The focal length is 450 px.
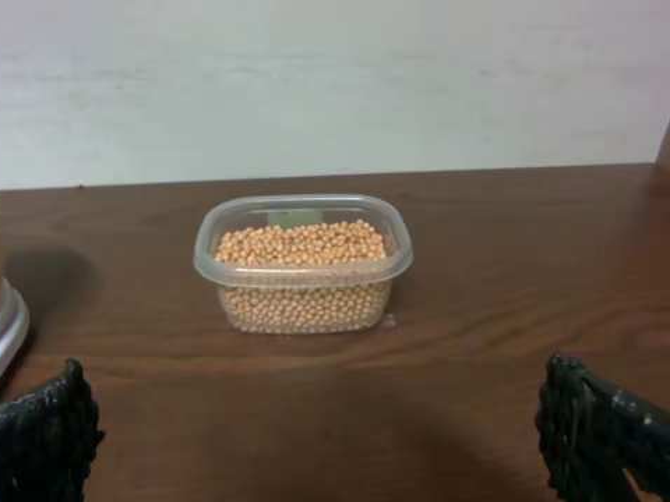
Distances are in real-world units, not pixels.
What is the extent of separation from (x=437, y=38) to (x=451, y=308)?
0.347m

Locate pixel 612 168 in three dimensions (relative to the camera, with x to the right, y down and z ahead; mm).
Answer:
(385, -116, 648)

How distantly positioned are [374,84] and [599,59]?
0.288m

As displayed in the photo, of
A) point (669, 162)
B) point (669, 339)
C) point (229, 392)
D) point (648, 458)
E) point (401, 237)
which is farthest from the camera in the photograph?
point (669, 162)

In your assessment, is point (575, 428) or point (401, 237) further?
point (401, 237)

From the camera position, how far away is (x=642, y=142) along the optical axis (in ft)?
2.156

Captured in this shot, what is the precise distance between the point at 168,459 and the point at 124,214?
340 mm

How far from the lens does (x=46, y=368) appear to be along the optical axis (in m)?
0.313

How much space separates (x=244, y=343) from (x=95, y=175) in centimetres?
37.5

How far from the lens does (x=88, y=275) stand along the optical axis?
0.410 metres

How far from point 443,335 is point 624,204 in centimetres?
34.9

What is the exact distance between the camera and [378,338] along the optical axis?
13.66 inches

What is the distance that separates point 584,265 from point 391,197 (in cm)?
22.1

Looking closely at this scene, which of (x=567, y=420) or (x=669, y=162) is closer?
(x=567, y=420)

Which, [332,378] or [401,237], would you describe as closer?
[332,378]

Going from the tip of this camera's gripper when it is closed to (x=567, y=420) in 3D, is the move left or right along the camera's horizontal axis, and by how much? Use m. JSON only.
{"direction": "right", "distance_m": 0.047}

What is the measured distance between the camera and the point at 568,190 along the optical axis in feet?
1.920

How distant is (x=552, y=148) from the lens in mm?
641

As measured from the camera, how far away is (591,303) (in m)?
0.389

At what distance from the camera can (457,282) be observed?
41.3cm

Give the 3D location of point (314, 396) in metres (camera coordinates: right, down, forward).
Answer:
(-0.014, 0.096, 0.298)

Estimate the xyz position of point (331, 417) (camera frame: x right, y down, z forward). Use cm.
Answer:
(-0.3, 10.4, 28.4)

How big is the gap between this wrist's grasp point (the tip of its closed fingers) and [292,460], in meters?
0.186

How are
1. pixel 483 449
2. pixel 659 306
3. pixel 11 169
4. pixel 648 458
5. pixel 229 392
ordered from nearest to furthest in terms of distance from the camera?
pixel 648 458, pixel 483 449, pixel 229 392, pixel 659 306, pixel 11 169

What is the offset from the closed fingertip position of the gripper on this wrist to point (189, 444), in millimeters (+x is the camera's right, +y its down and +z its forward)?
(-82, 81, 170)

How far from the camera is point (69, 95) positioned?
1.693 feet

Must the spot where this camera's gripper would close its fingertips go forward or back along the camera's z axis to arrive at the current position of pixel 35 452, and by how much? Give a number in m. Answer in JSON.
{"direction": "back", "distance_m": 0.019}
